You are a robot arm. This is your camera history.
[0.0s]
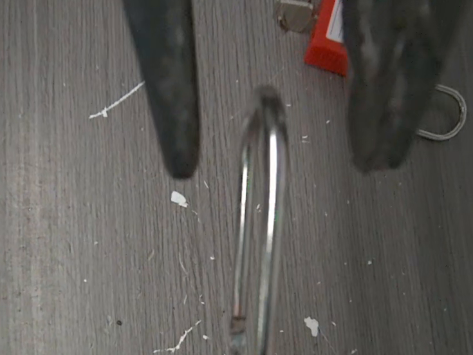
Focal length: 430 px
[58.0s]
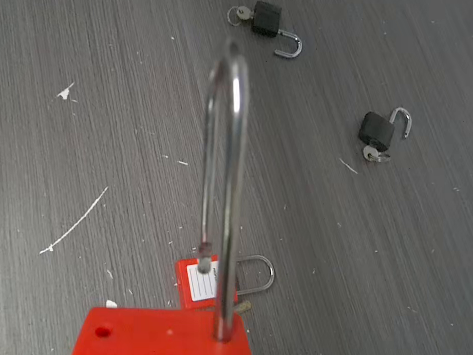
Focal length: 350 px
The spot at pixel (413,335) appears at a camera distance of 0.354 metres.
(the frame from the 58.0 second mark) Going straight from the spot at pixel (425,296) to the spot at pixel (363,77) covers 0.228 metres.
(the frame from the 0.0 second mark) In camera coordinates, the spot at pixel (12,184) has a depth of 0.253 metres.
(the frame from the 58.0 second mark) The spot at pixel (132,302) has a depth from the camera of 0.271 metres.
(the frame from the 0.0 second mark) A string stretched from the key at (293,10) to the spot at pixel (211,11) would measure 0.051 metres.
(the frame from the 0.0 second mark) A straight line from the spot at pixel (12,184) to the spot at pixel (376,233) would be 0.222 metres long.
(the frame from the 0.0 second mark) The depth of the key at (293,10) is 0.290 metres.
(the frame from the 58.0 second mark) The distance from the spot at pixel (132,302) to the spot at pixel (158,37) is 0.256 metres.
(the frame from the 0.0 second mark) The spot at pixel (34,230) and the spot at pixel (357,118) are 0.225 metres apart.
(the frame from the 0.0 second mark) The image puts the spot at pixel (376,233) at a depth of 0.270 metres.
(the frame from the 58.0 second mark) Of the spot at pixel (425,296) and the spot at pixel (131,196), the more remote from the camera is the spot at pixel (425,296).
